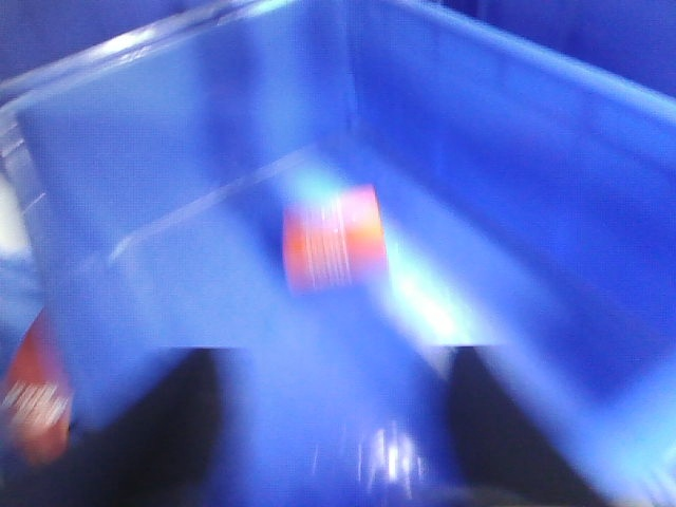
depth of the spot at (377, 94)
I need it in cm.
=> Approximately 49.8 cm.
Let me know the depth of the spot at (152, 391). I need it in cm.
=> It's roughly 9.2 cm from the lens.
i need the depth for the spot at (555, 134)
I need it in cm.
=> It's about 33.9 cm away.
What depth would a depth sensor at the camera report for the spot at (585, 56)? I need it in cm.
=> The depth is 46.7 cm.
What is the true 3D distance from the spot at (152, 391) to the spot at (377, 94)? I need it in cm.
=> 44.3 cm or so.
